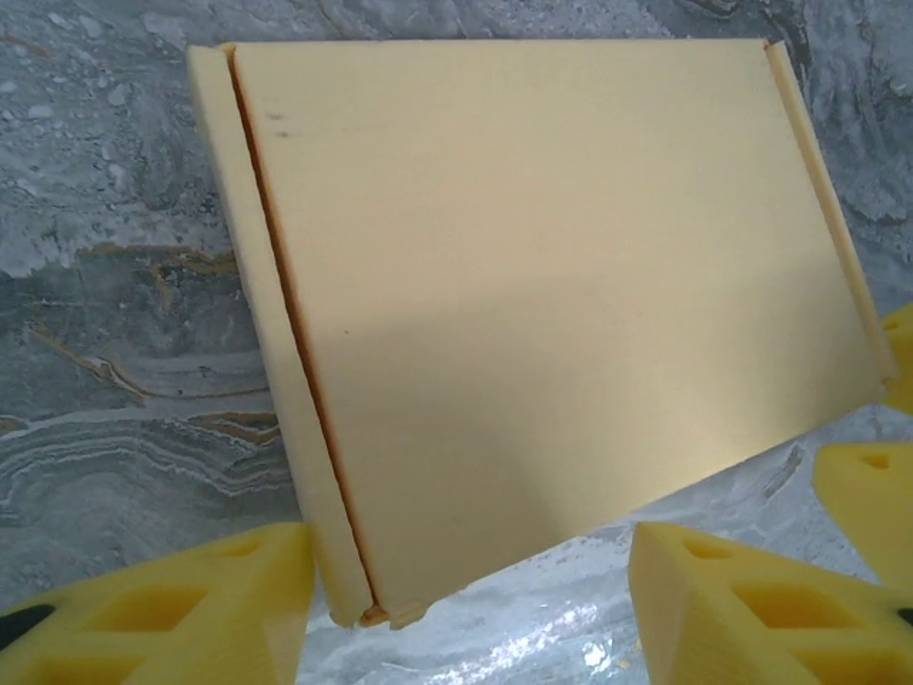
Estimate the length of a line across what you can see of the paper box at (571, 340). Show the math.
Physical size ≈ 10.1 cm
Edges: (494, 42), (618, 518)
Size in pixels = √((618 - 494)² + (518 - 42)²) = 492 px
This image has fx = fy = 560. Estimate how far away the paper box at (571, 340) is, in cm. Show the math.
Distance from the camera = focal length · physical size / size in pixels = 560 · 10.1 / 492 = 11.5 cm
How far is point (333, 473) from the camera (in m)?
0.094
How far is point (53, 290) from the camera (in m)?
0.117
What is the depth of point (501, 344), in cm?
10.6
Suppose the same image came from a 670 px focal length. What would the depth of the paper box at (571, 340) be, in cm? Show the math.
Distance from the camera = focal length · physical size / size in pixels = 670 · 10.1 / 492 = 13.8 cm
